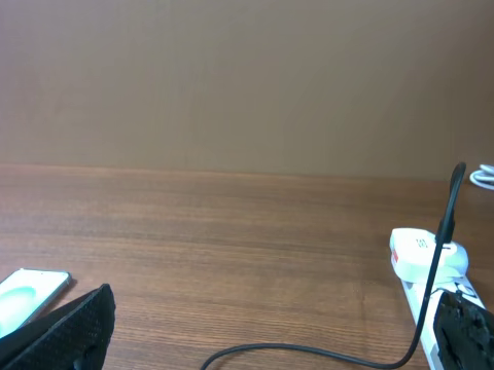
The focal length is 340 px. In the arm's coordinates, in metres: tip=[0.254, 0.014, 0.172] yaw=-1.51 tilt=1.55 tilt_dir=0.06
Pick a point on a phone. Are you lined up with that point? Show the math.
Phone: at (16, 299)
Spot straight below the gripper: below the image
Gap right in the image ~ -0.259 m
Gap up in the image ~ 0.177 m
Image right, in the arm's axes = (cos(yaw), sin(yaw)) = (cos(-1.51), sin(-1.51)) = (0.061, -0.998)
Image up, in the arm's axes = (-sin(yaw), cos(yaw)) = (0.998, 0.061)
Move = gap right * image right + gap up * image up = -0.259 * (0.061, -0.998) + 0.177 * (0.998, 0.061) = (0.161, 0.269) m
Target = tip + move = (0.254, 0.014) + (0.161, 0.269) = (0.415, 0.283) m
Length of the move = sqrt(0.161**2 + 0.269**2) = 0.313 m
Lined up (within 0.02 m)? 0.313 >= 0.02, so no
